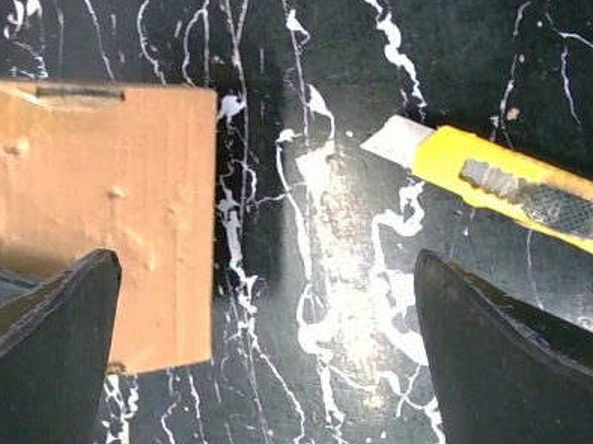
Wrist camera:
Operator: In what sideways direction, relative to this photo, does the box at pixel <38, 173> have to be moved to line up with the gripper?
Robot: Right
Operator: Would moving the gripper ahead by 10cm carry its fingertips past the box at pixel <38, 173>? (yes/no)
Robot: Yes
